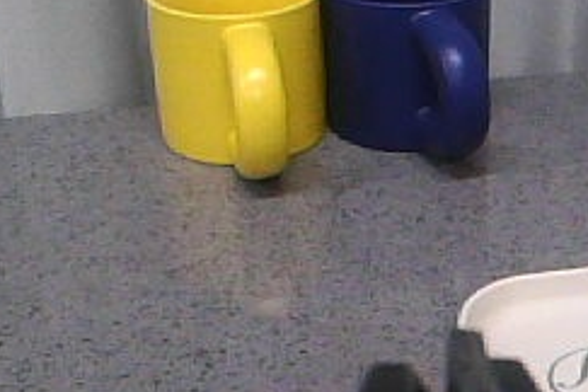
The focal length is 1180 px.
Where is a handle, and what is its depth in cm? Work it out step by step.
Pixel: (257, 88)
Edge pixels: (251, 22), (263, 176)
Size in the image = √((263 − 251)² + (176 − 22)²) = 154 px
Real size ≈ 7.4 cm
Depth = focal length × real size ÷ size in the image = 1180 × 7.4 ÷ 154 = 56.7 cm
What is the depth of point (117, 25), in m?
0.66
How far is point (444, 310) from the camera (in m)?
0.48
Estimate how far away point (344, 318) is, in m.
0.48
